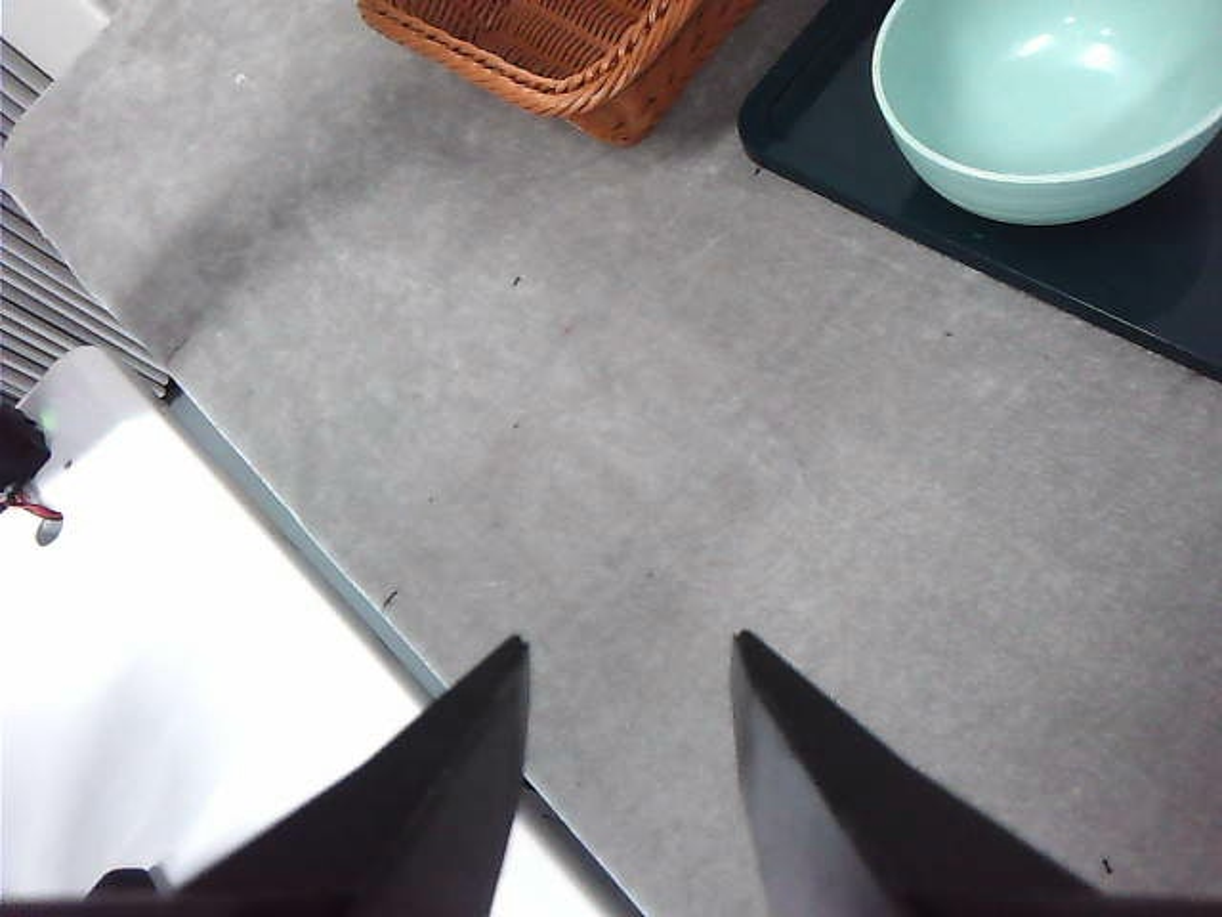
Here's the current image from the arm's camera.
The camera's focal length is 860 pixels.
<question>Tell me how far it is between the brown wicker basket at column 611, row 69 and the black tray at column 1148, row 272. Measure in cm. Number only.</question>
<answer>21.6</answer>
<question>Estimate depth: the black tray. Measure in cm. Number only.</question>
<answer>30.2</answer>
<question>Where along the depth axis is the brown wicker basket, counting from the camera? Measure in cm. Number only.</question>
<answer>35.3</answer>
